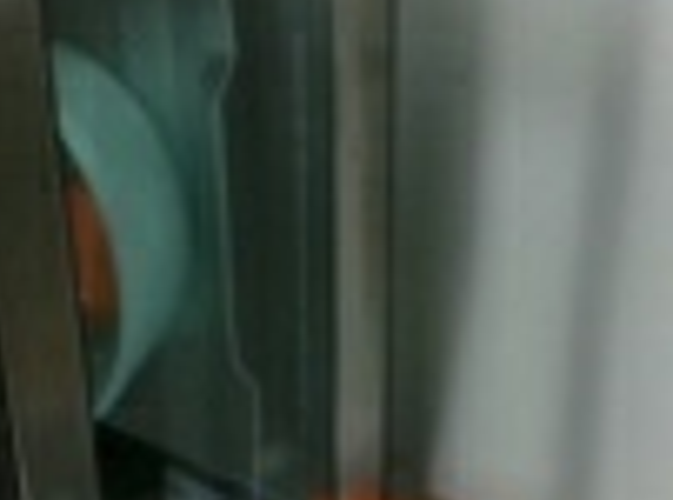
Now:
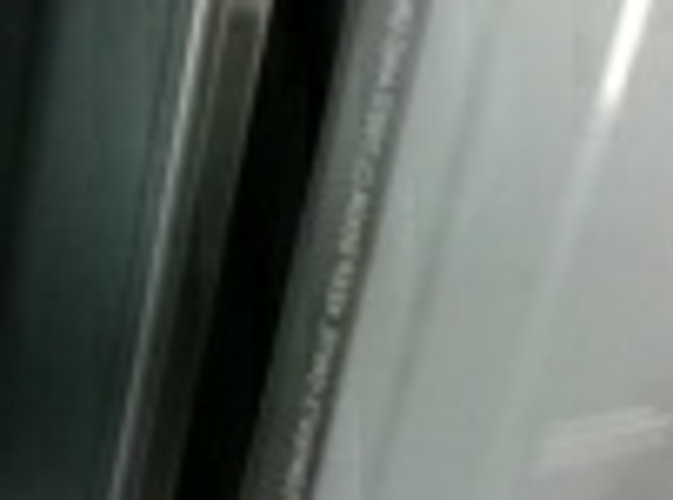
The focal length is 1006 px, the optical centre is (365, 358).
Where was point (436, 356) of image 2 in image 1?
[544, 309]
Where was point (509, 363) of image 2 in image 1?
[591, 306]
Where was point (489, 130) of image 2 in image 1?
[551, 166]
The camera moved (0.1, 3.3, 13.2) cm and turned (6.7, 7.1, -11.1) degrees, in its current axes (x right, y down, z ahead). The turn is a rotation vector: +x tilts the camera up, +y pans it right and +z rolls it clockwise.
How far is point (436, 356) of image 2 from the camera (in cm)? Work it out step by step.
Same point in image 1: (544, 309)
Lens distortion: small
Without the rotation = (544, 309) rotated by (-6.7, -7.1, 11.1) degrees = (413, 449)
Disparity in y = 449 - 356 = 93 px
Pixels from centre = 449 - 358 = 91 px
Depth = (focal length × move down - pixels from centre × move ahead) / disparity = (1006 × 3.3 - 91 × 13.2) / 93 = (3319.8 - 1201.2) / 93 = 2118.6 / 93 = 22.8 cm
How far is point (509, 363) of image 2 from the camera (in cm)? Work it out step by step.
Same point in image 1: (591, 306)
Lens distortion: small
Without the rotation = (591, 306) rotated by (-6.7, -7.1, 11.1) degrees = (458, 455)
Disparity in y = 455 - 363 = 92 px
Pixels from centre = 455 - 358 = 97 px
Depth = (focal length × move down - pixels from centre × move ahead) / disparity = (1006 × 3.3 - 97 × 13.2) / 92 = (3319.8 - 1280.4) / 92 = 2039.4 / 92 = 22.2 cm
